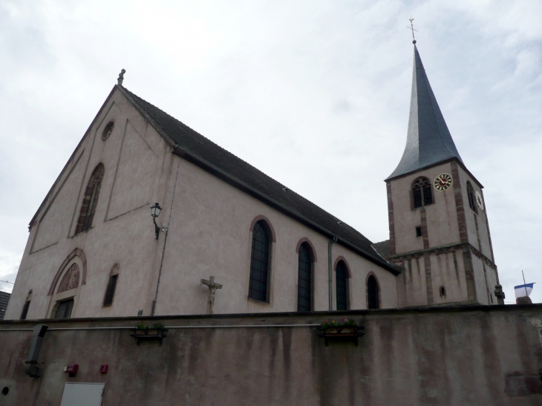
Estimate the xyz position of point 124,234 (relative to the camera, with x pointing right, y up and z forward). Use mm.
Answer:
(-4487, -954, 14227)

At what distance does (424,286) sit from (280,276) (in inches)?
448

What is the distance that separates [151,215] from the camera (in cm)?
1318

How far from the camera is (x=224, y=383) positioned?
827 cm

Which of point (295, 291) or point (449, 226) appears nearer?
point (295, 291)

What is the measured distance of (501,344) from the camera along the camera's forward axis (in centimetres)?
696

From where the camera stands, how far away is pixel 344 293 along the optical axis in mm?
20469

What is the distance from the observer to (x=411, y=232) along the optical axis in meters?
26.9

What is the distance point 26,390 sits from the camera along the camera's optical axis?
32.8ft

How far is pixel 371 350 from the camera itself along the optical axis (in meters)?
7.71

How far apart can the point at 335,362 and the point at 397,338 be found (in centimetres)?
112

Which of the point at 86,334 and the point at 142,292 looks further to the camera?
the point at 142,292

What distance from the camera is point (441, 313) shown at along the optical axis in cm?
749

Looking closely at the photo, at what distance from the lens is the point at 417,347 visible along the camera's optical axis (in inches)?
293

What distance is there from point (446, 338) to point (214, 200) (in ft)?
29.8

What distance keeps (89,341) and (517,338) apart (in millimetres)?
8035

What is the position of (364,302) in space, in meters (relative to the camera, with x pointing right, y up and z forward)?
(4.24, -4.52, 21.14)

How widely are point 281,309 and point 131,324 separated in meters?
7.93

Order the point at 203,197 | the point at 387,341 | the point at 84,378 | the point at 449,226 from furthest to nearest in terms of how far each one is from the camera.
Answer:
the point at 449,226
the point at 203,197
the point at 84,378
the point at 387,341

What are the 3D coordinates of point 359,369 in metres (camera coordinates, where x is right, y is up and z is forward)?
(1.46, -2.74, 7.65)

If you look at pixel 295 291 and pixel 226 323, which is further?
pixel 295 291

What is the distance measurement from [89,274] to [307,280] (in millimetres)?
8127

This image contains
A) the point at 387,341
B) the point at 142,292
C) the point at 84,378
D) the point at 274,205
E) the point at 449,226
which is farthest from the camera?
the point at 449,226
